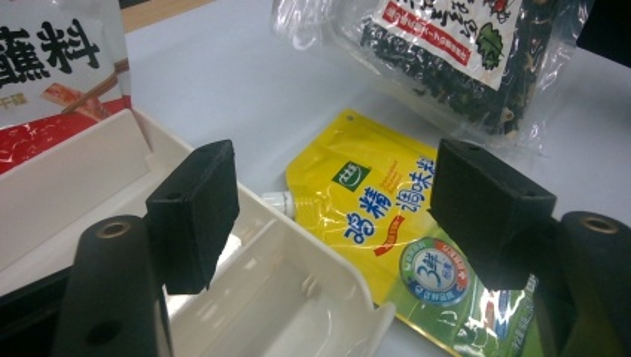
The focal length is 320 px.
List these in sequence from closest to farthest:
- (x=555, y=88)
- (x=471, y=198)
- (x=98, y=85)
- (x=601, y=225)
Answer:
1. (x=601, y=225)
2. (x=471, y=198)
3. (x=98, y=85)
4. (x=555, y=88)

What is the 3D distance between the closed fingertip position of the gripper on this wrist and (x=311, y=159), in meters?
0.144

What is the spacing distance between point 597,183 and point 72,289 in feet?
1.214

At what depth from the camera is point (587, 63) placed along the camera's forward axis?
1.358ft

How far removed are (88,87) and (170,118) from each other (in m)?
0.090

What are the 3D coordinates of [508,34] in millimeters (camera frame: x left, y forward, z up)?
(-147, 244, 110)

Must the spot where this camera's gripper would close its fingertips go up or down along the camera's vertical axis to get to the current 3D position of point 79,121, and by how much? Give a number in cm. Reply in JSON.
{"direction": "up", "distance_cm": 3.1}

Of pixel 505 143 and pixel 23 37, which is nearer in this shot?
pixel 23 37

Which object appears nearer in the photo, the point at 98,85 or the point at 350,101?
the point at 98,85

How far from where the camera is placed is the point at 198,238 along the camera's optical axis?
0.078 metres

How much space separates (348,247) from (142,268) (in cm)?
15.6

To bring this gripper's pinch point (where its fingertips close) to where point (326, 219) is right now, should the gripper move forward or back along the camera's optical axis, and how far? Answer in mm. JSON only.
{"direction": "forward", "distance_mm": 110}

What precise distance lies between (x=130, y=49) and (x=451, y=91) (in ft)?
1.078

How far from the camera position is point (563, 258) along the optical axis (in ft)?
0.220

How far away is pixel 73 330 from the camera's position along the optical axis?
49 mm

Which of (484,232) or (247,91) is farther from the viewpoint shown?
(247,91)

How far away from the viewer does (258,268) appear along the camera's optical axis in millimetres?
175

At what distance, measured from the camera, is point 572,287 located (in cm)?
6.2

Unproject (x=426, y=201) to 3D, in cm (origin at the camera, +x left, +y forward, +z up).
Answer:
(-8.0, 23.2, -1.6)

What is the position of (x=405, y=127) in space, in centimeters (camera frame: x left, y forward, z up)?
(-8.5, 30.5, 4.9)

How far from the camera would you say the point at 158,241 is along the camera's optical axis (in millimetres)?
77

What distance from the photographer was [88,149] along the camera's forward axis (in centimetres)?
19.2

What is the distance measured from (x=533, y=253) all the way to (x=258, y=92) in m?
0.283

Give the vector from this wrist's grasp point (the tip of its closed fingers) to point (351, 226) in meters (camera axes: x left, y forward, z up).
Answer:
(-0.020, 0.110, -0.037)

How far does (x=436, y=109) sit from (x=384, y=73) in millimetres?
57

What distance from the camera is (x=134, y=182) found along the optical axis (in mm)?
233

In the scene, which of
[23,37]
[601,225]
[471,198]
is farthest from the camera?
[23,37]
